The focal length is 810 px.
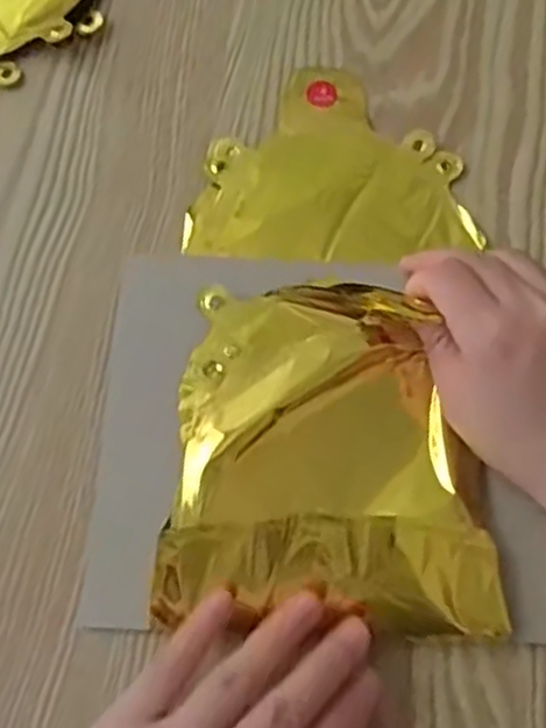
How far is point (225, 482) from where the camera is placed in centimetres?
33.0

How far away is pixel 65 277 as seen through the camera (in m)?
0.386

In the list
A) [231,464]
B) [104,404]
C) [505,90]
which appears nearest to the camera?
[231,464]

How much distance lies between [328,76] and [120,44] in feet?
0.361

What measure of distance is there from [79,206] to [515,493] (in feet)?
0.798

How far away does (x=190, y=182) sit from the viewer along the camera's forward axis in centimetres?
39.4

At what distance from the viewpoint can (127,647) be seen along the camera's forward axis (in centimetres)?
33.4

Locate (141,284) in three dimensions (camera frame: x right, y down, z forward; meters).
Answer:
(-0.060, -0.037, 0.377)

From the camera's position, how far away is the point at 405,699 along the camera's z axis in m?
0.326

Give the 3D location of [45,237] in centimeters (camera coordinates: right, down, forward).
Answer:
(-10.7, -6.1, 39.2)

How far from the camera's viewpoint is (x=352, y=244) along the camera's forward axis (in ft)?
1.246

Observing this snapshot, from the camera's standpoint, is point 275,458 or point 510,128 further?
point 510,128

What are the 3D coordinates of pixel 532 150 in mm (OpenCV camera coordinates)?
(129, -107, 393)

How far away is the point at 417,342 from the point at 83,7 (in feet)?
0.821

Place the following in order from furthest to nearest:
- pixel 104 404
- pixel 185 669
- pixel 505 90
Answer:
pixel 505 90
pixel 104 404
pixel 185 669

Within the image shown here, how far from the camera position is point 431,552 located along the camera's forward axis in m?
0.318

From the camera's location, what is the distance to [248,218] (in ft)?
1.267

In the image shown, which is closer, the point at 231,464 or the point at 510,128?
the point at 231,464

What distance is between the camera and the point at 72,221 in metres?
0.395

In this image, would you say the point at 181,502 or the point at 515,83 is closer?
the point at 181,502

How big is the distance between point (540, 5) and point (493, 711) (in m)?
0.348

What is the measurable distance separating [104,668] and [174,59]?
29.1 cm

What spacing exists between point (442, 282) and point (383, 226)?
0.066 meters
